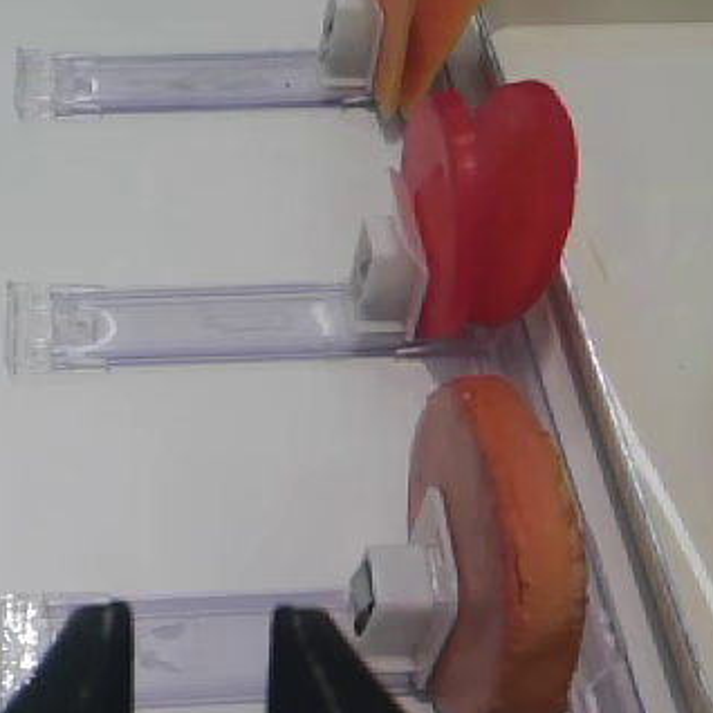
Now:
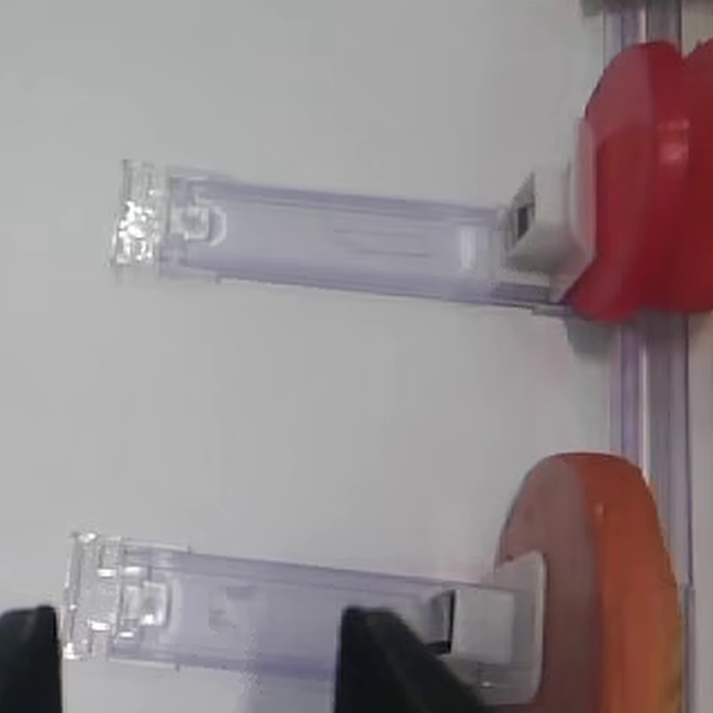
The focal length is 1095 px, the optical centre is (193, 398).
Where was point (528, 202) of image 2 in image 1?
[366, 255]
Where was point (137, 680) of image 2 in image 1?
out of view
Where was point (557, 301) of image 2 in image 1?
[412, 340]
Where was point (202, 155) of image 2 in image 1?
[79, 274]
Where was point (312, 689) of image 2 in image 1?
[245, 710]
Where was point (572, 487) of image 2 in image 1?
[444, 407]
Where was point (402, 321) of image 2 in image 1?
[280, 380]
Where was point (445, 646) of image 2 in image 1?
[369, 608]
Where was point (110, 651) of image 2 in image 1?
hidden
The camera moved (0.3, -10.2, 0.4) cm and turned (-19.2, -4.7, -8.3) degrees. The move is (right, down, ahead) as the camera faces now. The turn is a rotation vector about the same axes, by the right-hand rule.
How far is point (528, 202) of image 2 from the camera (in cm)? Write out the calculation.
In image 1: (366, 255)
Lens distortion: small
Without the rotation = (366, 255) rotated by (19.2, 4.7, 8.3) degrees = (534, -118)
Shift in y = -118 - 202 = -320 px
Pixels from centre = -118 - 398 = -516 px
Depth = (focal length * move down - pixels from centre * move ahead) / shift = (1095 * (-10.2) - (-516) * 0.4) / (-320) = (-11169 - (-206.4)) / (-320) = -10962.6 / (-320) = 34.3 cm
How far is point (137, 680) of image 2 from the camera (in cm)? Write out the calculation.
In image 1: out of view, so can't triangulate
Depth ~ 32.9 cm
